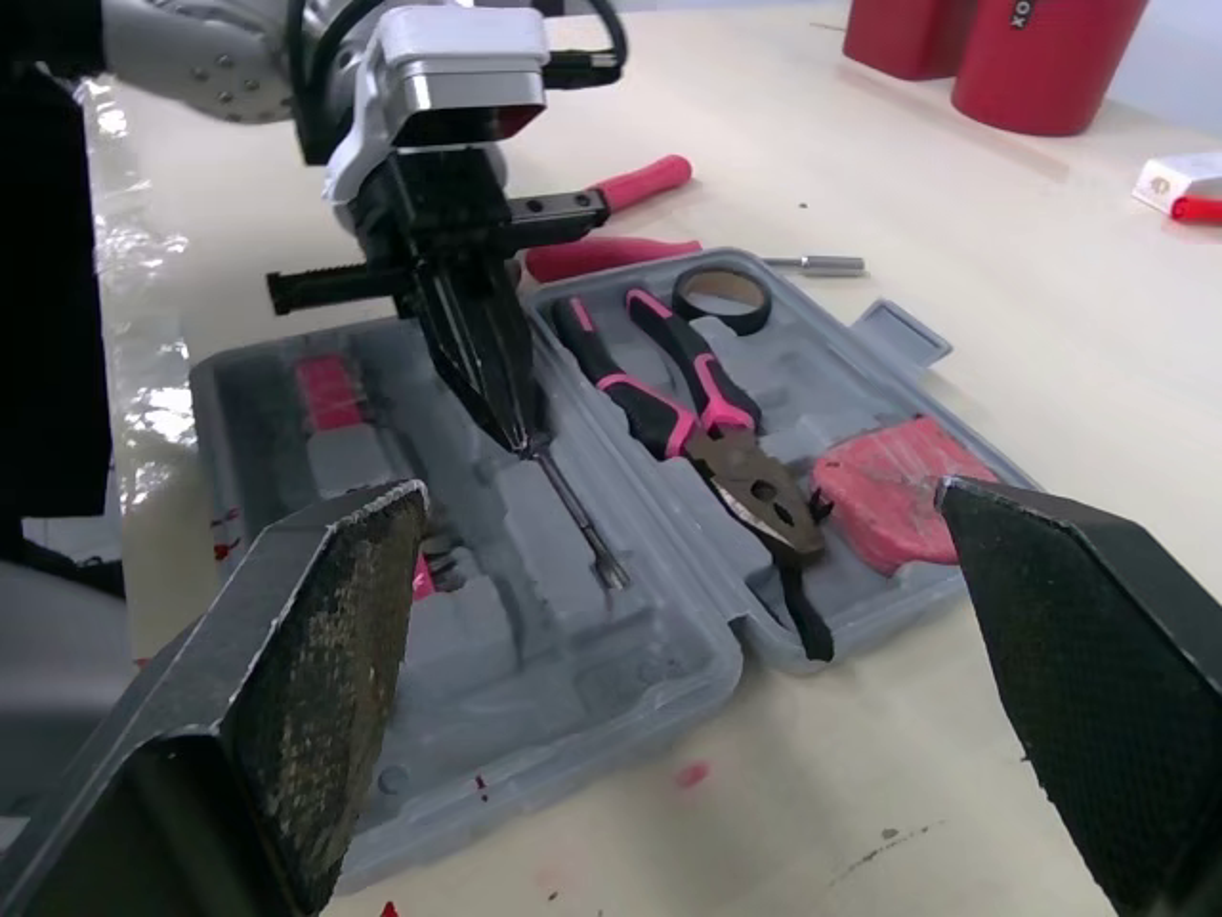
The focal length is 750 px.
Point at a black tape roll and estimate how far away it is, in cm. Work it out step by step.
Pixel: (732, 285)
Opposite edges: (676, 284), (769, 310)
Size in the image = √((769 − 676)² + (310 − 284)²) = 97 px
Real size ≈ 4.3 cm
Depth = focal length × real size / size in the image = 750 × 4.3 / 97 = 33.2 cm
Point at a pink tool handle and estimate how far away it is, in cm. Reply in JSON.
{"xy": [669, 172], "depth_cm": 43.6}
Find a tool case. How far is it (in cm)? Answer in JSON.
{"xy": [545, 679], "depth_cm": 20.3}
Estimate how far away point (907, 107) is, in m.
0.585
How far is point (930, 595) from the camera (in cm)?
21.8
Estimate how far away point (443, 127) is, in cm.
21.9
